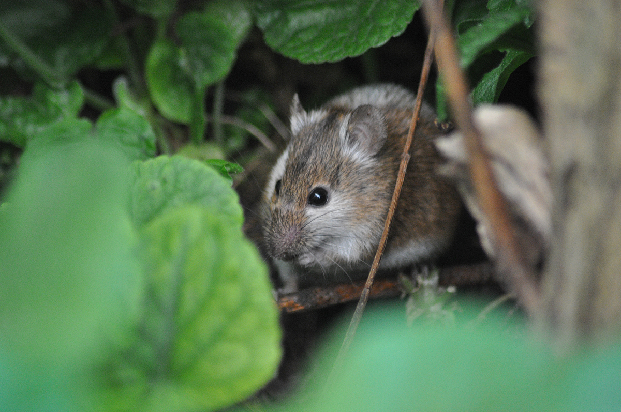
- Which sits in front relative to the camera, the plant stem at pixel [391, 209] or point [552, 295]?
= point [552, 295]
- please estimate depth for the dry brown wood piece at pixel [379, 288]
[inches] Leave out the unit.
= 9.8
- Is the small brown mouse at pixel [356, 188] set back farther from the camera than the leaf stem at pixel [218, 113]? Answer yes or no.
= no
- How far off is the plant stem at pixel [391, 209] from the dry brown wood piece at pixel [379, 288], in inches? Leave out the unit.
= 1.6
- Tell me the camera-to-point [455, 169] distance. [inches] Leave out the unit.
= 6.5
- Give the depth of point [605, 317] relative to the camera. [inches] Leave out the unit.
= 6.1
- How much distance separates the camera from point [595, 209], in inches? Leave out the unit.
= 6.1
